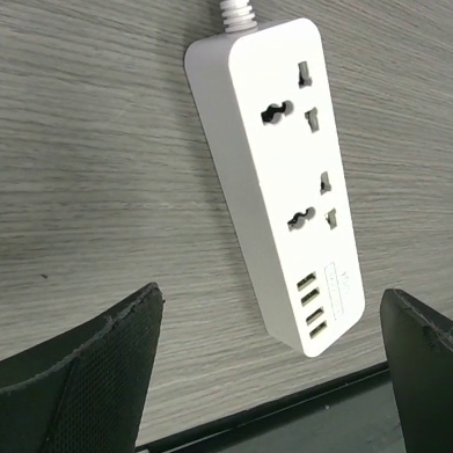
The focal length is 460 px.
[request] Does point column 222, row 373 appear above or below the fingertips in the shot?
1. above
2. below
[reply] 2. below
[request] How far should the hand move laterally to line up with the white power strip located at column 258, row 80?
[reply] Left 6 millimeters.
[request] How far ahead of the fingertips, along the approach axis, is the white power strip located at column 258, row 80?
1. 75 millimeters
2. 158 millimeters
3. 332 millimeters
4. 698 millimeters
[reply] 1. 75 millimeters
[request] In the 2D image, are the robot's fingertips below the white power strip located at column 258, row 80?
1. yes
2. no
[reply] 1. yes
